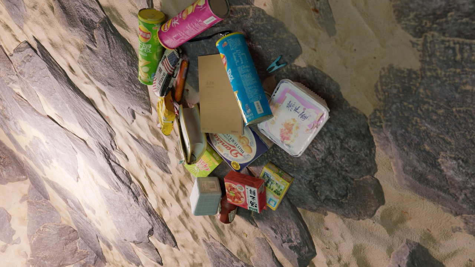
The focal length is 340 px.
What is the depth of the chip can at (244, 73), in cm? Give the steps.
Opposite edges: (228, 34), (260, 122)
Real size across the line of sight ≈ 22.1 cm
Size in pixels = √((260 - 228)² + (122 - 34)²) = 94 px
Depth = focal length × real size / size in pixels = 340 × 22.1 / 94 = 79.9 cm
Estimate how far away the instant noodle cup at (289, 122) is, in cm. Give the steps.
Opposite edges: (312, 91), (275, 143)
Real size across the line of sight ≈ 15.3 cm
Size in pixels = √((312 - 275)² + (143 - 91)²) = 64 px
Depth = focal length × real size / size in pixels = 340 × 15.3 / 64 = 81.3 cm
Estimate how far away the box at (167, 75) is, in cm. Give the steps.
Opposite edges: (175, 48), (158, 96)
Real size across the line of sight ≈ 14.8 cm
Size in pixels = √((175 - 158)² + (96 - 48)²) = 51 px
Depth = focal length × real size / size in pixels = 340 × 14.8 / 51 = 98.7 cm
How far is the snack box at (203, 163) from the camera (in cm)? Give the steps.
Opposite edges: (191, 174), (216, 152)
Real size across the line of sight ≈ 11.1 cm
Size in pixels = √((216 - 191)² + (174 - 152)²) = 33 px
Depth = focal length × real size / size in pixels = 340 × 11.1 / 33 = 114.4 cm
